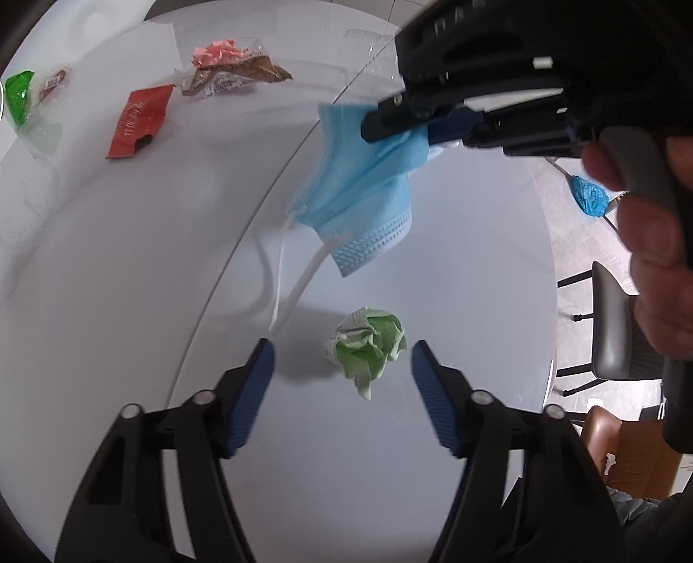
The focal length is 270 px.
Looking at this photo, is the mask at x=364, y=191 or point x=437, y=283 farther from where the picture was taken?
point x=437, y=283
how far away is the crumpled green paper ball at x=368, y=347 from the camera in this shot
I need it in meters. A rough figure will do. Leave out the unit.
0.11
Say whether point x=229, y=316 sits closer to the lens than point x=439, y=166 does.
Yes
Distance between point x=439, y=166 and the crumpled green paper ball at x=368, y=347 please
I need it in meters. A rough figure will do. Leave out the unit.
0.16
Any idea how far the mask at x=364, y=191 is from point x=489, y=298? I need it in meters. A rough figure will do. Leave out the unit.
0.11
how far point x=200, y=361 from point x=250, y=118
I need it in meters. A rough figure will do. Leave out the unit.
0.18
